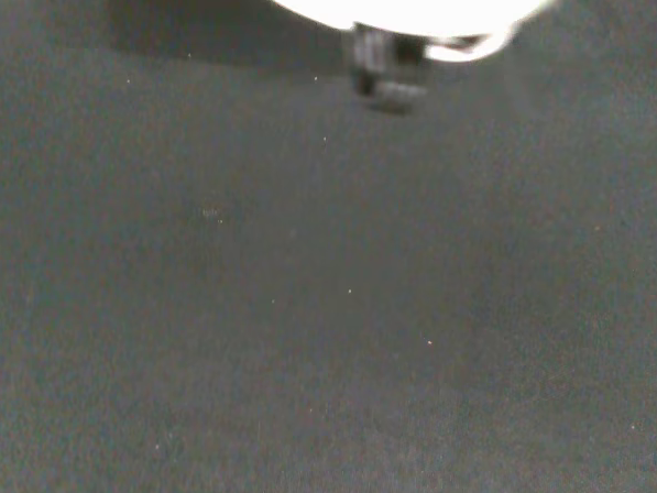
How far is point (606, 250) from where the picture was taken? Reply in plain English.
About 10.2 in.
Determine whether point (595, 414) is positioned farther from the camera than point (166, 63).
Nope.
Check whether the distance from the camera to point (109, 97) exceeds 9 in.
Yep.
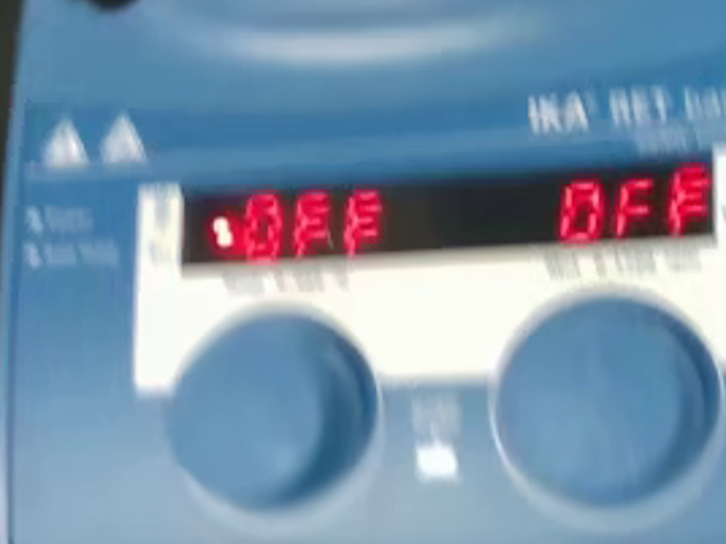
How far is point (456, 98) from where the picture was taken? Reply in plain English.
About 12.5 in.
Check whether the distance from the camera to point (711, 358) exceeds 5 in.
Yep.
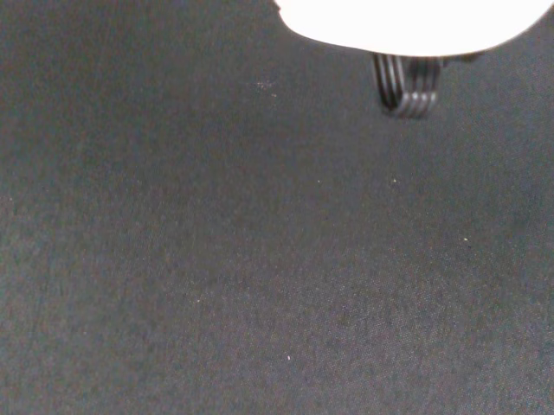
How far is point (179, 277) from where the picture was taken? Reply in plain English.
About 8.8 in.
Check whether the distance from the camera to point (400, 362) exceeds 5 in.
Yep.
